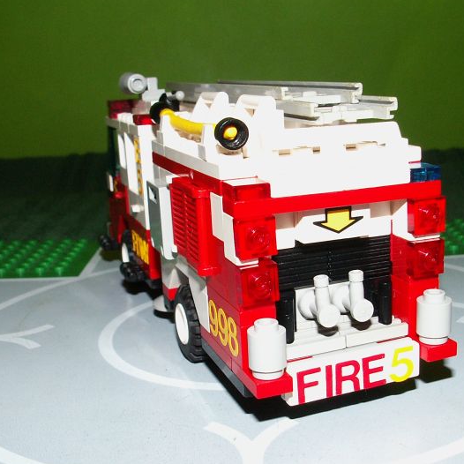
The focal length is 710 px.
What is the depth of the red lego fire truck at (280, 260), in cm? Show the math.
Opposite edges: (102, 238), (443, 238)
Physical size ≈ 10.7 cm
Size in pixels = 443 − 102 = 341 px
Distance from the camera = focal length × physical size ÷ size in pixels = 710 × 10.7 ÷ 341 = 22.3 cm
